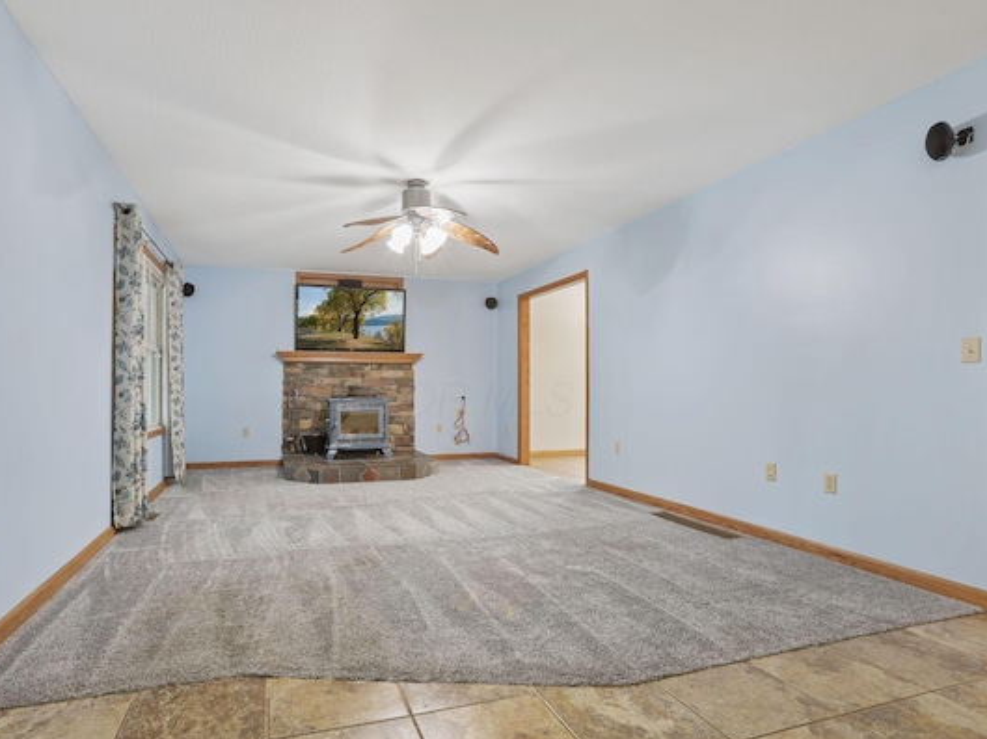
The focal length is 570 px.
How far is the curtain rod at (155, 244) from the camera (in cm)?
459.8
